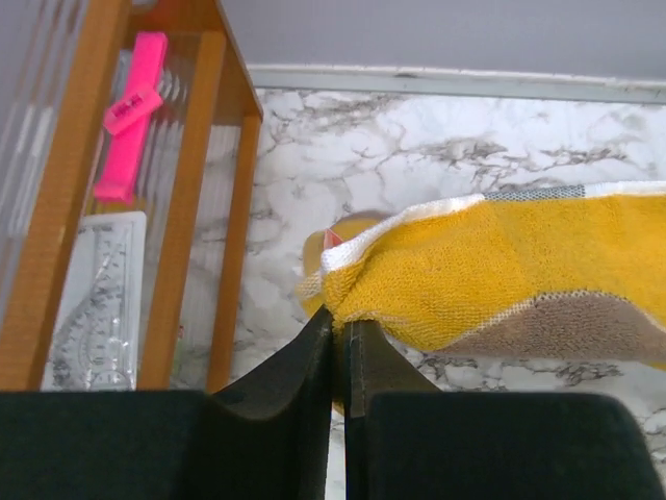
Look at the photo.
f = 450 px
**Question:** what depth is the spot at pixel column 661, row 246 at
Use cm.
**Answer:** 16.3 centimeters

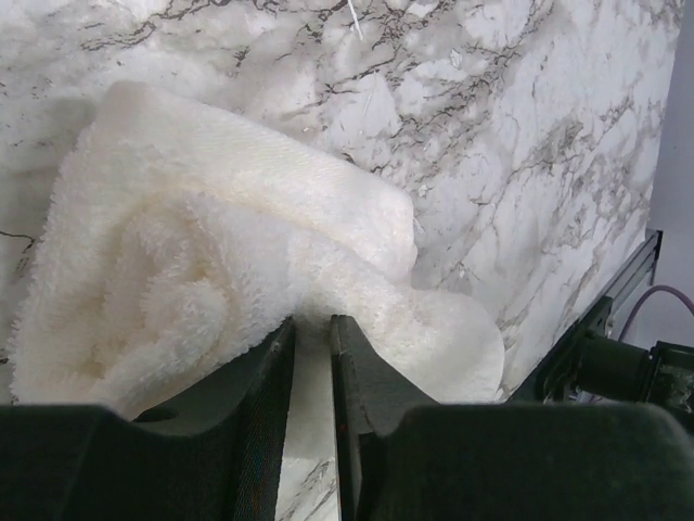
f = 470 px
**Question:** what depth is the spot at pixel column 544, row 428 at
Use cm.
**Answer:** 3.3 centimeters

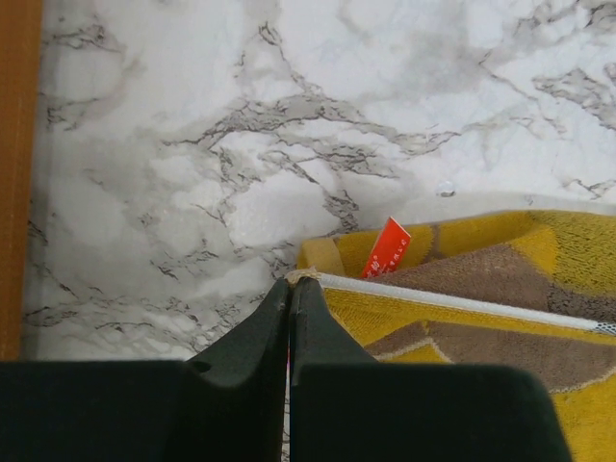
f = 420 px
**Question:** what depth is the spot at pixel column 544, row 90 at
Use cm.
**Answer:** 22.8 centimeters

